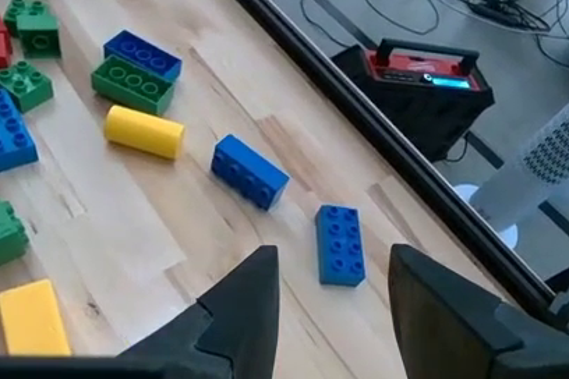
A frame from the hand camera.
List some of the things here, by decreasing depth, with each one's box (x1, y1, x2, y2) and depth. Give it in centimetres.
blue toy brick: [103, 31, 181, 82], 42.2 cm
green toy brick: [17, 13, 61, 59], 39.7 cm
green toy brick: [91, 56, 174, 116], 39.7 cm
blue toy brick: [211, 135, 289, 210], 37.0 cm
yellow cylinder block: [103, 105, 184, 159], 36.9 cm
blue toy brick: [315, 205, 365, 287], 36.1 cm

